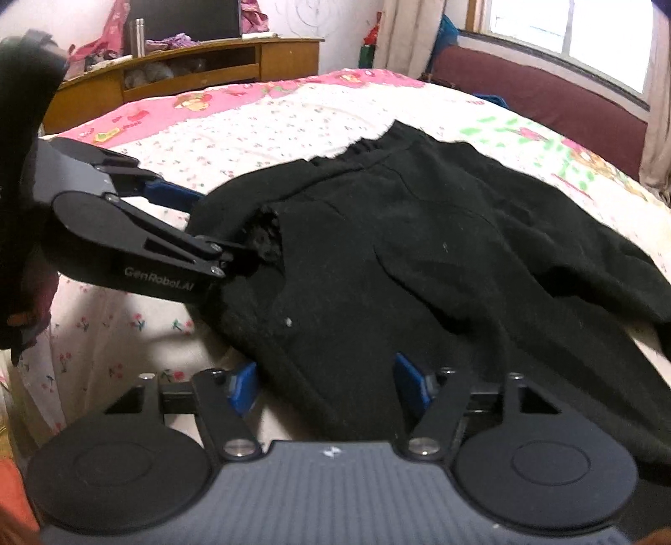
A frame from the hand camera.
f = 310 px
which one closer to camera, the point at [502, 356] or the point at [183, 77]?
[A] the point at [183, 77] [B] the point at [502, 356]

[B]

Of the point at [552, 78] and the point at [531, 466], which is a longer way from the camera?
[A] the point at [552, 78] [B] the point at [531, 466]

[A]

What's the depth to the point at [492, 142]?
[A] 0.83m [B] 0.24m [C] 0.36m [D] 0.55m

[D]

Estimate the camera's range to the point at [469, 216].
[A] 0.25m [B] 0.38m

[A]

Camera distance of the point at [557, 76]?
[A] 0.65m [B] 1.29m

[B]

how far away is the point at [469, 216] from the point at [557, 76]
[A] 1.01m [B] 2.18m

[B]

